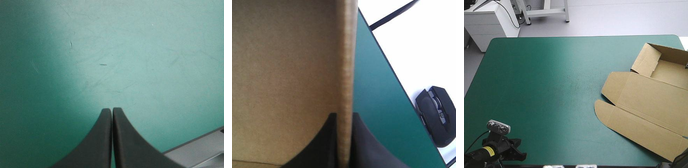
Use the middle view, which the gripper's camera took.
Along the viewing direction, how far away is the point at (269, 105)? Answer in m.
0.175 meters
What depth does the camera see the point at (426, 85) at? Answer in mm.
326 millimeters
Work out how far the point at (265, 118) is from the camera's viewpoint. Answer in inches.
7.1 inches
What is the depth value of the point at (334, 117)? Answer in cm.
11.1 centimeters
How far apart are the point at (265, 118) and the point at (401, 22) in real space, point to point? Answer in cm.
24.0 centimeters
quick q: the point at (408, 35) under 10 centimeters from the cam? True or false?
false
